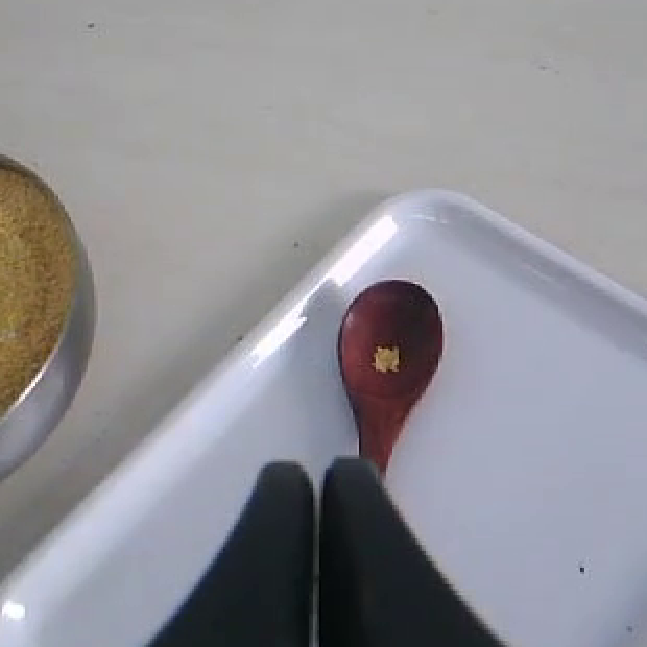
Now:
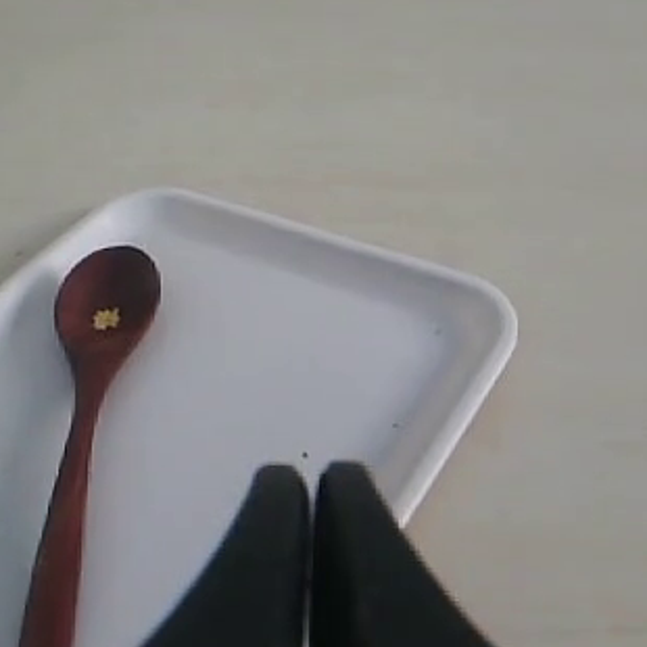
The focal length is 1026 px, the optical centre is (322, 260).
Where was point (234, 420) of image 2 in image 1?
[513, 509]
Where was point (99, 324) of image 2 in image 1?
[379, 365]
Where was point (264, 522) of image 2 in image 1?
on the gripper
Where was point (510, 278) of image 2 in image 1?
out of view
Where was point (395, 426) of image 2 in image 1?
out of view
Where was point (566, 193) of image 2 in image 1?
out of view
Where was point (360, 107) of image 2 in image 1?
out of view
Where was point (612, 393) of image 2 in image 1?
out of view
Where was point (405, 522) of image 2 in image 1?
out of view
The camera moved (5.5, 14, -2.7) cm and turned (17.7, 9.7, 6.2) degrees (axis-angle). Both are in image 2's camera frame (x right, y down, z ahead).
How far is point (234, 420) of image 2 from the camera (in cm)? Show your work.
Match in image 1: (513, 509)
Lens distortion: small
With the camera's turn undone = (513, 509) rotated by (-17.7, -9.7, -6.2) degrees = (396, 859)
Parallax in y = 859 − 420 = 439 px
Pixels from centre = 859 − 260 = 599 px
Depth = (focal length × move down − pixels from centre × move ahead) / parallax = (1026 × 14 − 599 × (-2.7)) / 439 = (14364 − (-1617.3)) / 439 = 15981.3 / 439 = 36.4 cm
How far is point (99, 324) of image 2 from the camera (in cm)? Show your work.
Match in image 1: (379, 365)
Lens distortion: small
With the camera's turn undone = (379, 365) rotated by (-17.7, -9.7, -6.2) degrees = (231, 711)
Parallax in y = 711 − 324 = 387 px
Pixels from centre = 711 − 260 = 451 px
Depth = (focal length × move down − pixels from centre × move ahead) / parallax = (1026 × 14 − 451 × (-2.7)) / 387 = (14364 − (-1217.7)) / 387 = 15581.7 / 387 = 40.3 cm
